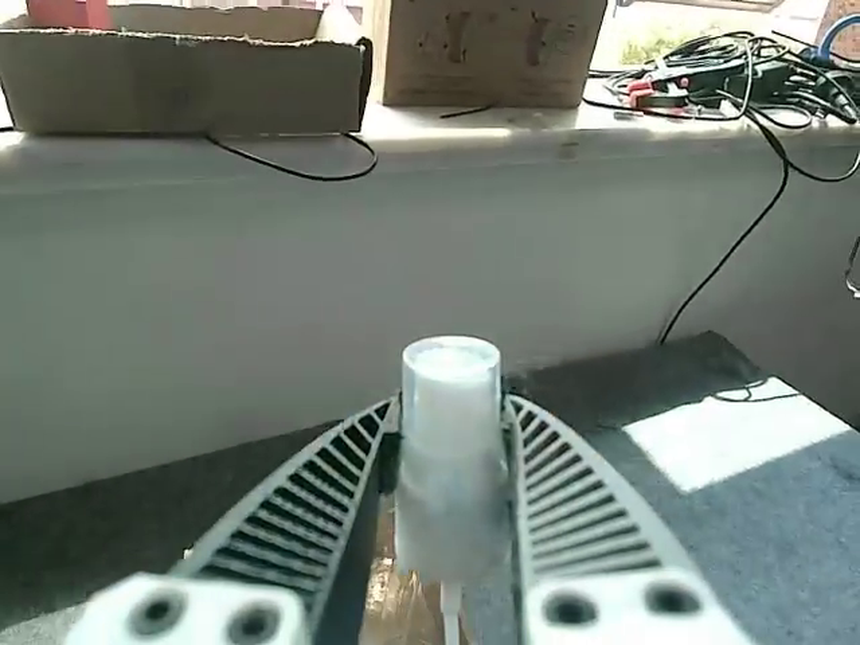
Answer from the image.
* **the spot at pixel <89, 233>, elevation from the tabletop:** 201 mm.
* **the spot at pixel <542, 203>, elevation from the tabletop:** 193 mm.
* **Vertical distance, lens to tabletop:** 365 mm.
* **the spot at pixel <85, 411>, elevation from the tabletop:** 66 mm.
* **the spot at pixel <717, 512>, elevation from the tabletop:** 0 mm.
